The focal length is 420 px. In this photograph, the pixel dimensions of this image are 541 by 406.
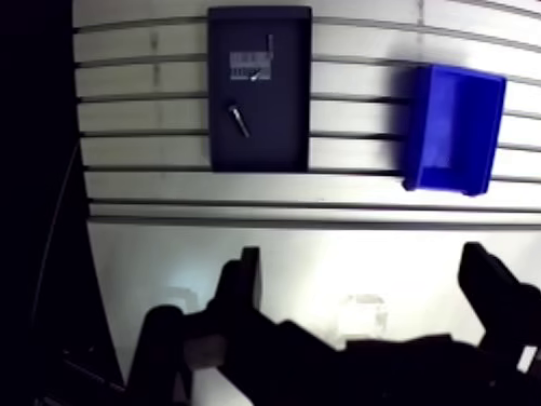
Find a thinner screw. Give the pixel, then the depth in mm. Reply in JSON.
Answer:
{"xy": [261, 71], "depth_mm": 504}

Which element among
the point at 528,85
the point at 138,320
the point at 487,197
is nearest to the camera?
the point at 528,85

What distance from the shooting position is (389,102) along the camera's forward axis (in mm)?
526

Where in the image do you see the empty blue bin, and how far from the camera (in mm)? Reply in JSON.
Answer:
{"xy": [454, 127], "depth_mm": 522}

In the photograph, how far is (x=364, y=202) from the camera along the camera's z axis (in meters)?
0.568

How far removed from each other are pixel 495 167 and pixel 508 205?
0.228ft

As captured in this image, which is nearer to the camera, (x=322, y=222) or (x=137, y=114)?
(x=137, y=114)

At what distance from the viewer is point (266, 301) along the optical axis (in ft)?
2.022

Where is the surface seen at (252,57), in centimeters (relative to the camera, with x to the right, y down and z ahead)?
(-2.4, -18.2, 49.8)

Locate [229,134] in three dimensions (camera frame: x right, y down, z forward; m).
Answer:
(-0.054, -0.089, 0.536)

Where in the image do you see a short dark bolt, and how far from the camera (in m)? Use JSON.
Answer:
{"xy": [237, 118], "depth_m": 0.516}

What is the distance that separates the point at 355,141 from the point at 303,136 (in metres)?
0.070

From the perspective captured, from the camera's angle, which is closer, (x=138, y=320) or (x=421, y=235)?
(x=421, y=235)

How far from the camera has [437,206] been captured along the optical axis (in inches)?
22.40

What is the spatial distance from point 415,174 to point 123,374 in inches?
23.49

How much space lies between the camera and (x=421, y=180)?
523 millimetres

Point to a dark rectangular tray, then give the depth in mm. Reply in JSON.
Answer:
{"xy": [259, 140], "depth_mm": 538}

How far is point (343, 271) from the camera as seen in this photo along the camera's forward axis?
1.945 feet

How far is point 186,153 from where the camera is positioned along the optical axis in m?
0.552

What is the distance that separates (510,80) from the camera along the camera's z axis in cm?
50.0

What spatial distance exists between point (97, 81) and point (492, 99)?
52.1 cm
